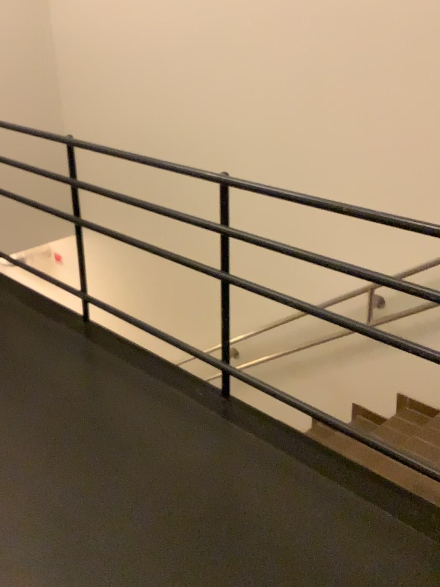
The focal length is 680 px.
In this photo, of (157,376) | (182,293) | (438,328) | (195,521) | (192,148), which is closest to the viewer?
(195,521)

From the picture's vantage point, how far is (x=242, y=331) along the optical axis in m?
4.27

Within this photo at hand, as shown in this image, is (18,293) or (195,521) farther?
(18,293)

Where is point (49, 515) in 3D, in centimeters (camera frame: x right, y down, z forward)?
(-52, 67, 208)

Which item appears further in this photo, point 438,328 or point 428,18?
point 438,328

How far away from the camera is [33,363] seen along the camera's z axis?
2901mm

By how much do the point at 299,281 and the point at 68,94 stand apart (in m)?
2.33

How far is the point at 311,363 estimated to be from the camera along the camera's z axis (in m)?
4.00

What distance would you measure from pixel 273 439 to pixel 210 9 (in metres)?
2.41

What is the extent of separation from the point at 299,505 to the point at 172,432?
0.55 m

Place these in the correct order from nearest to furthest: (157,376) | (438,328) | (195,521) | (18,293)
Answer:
1. (195,521)
2. (157,376)
3. (438,328)
4. (18,293)

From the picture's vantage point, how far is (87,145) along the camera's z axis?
2.77 meters

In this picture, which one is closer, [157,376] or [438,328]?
[157,376]

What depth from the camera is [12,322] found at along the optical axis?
128 inches

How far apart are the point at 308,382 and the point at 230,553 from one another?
219 centimetres

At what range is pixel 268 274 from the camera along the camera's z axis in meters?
3.87

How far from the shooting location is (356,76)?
3135mm

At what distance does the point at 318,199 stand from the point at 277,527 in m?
0.98

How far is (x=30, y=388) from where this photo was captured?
8.93ft

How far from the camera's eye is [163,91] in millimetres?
4109

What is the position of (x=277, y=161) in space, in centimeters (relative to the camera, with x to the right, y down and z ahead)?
(31, -72, 364)

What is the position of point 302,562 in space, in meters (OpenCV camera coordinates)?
(0.23, 0.74, 1.91)

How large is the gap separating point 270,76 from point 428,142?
947 millimetres
